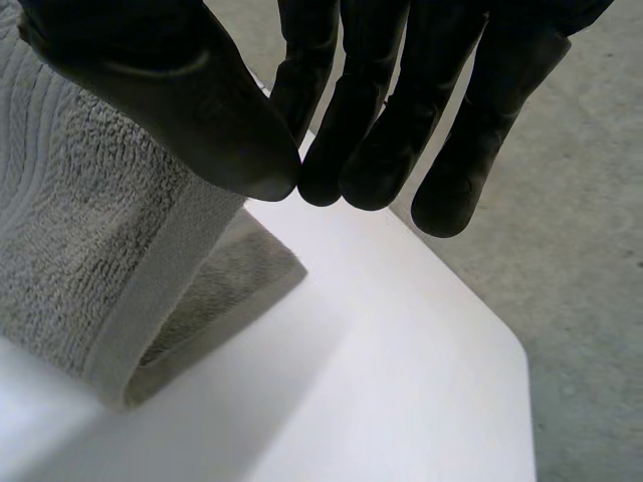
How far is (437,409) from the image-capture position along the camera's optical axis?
1.242 ft

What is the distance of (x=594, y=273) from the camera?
1.964 feet

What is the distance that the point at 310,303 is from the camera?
369mm

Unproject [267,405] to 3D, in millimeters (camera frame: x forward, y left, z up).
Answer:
(264, 34, -112)

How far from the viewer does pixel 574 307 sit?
0.623 metres

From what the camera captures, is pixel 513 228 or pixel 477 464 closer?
pixel 477 464

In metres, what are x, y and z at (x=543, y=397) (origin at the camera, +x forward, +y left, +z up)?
(0.680, -0.390, -0.277)

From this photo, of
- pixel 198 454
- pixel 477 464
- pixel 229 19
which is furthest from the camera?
pixel 229 19

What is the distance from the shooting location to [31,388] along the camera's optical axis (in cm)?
19.1

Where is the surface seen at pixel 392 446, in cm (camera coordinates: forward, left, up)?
(30.8, -5.8, -16.3)

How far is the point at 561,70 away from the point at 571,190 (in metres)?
0.171

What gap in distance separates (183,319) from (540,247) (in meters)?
0.566

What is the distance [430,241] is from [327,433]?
473 millimetres

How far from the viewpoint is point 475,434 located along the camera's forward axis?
393 millimetres

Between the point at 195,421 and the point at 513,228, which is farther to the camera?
the point at 513,228

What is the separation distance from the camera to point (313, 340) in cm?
33.5

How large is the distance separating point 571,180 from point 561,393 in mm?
362

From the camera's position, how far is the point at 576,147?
1.856 ft

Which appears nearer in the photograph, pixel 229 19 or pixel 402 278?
pixel 402 278

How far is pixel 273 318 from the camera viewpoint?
325 millimetres

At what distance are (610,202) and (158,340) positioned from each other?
2.042 feet

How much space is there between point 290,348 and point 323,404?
0.157 ft

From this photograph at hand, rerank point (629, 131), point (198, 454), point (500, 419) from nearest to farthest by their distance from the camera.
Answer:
point (198, 454), point (500, 419), point (629, 131)
